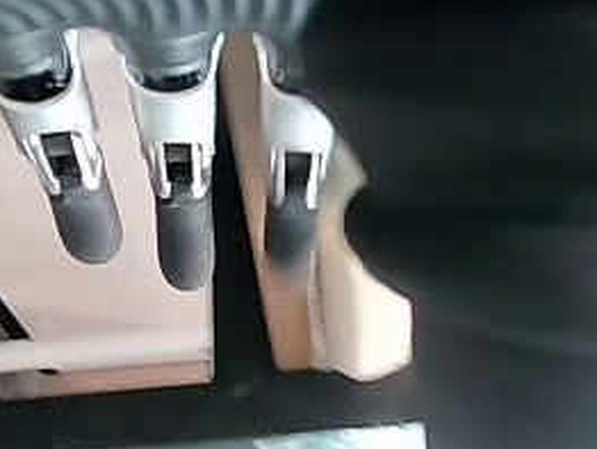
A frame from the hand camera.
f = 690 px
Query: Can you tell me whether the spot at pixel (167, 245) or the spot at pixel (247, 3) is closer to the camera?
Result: spot at pixel (247, 3)
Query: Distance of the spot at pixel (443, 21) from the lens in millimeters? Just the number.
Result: 53
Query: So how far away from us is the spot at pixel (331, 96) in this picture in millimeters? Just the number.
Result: 63
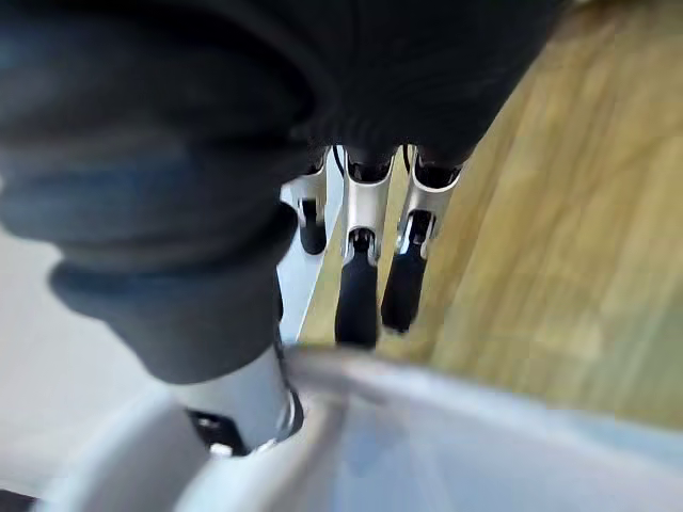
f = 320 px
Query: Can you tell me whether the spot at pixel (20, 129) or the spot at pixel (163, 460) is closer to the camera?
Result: spot at pixel (20, 129)
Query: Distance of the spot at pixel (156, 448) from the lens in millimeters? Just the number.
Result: 91
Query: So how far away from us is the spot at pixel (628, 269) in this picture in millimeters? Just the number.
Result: 97
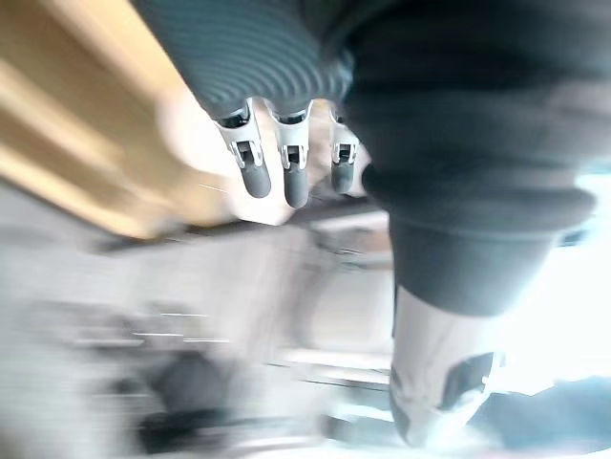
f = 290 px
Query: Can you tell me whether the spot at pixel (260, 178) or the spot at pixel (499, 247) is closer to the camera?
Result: spot at pixel (499, 247)
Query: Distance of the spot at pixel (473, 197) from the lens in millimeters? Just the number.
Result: 48
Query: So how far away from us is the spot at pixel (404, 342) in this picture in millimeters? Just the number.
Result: 76
